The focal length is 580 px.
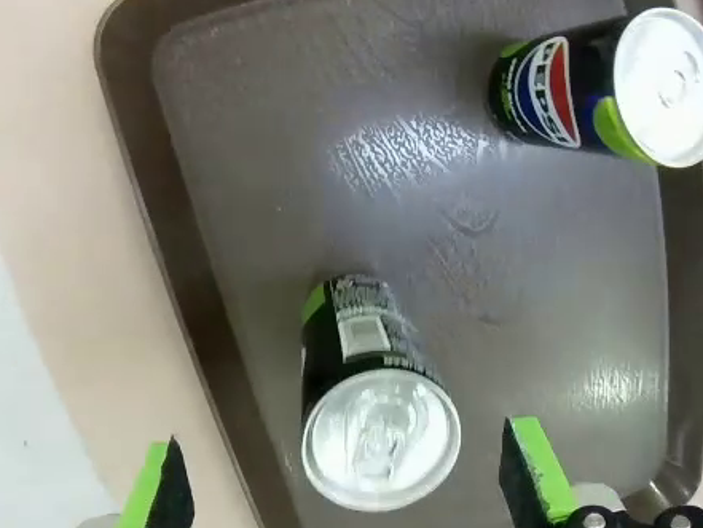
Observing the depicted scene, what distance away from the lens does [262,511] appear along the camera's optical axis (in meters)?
0.296

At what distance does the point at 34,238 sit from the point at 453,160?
0.708 feet

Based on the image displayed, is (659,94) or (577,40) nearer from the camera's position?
(659,94)

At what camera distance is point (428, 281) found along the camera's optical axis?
0.293 m

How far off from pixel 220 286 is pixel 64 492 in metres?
0.174

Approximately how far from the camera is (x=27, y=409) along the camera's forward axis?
29.0 cm

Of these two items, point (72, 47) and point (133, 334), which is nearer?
point (72, 47)

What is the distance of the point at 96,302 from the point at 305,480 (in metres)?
0.154

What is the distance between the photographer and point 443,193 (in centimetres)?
28.1

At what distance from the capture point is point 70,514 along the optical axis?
313 mm

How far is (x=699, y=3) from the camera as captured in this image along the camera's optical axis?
27.4 centimetres

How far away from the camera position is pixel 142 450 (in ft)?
0.993

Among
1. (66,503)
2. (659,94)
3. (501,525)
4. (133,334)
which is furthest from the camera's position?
(501,525)

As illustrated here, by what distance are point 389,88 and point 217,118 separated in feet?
0.271

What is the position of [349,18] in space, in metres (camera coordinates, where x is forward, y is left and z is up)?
(0.255, -0.001, 0.115)

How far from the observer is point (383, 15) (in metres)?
0.256

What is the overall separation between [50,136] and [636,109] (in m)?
0.254

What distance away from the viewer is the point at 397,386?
176mm

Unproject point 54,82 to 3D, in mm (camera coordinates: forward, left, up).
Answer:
(247, 143, 90)

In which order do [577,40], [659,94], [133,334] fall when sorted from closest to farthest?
[659,94] → [577,40] → [133,334]

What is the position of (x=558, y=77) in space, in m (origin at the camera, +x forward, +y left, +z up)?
(0.193, -0.076, 0.067)

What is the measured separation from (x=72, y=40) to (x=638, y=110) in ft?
0.805

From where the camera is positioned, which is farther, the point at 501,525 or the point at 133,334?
the point at 501,525
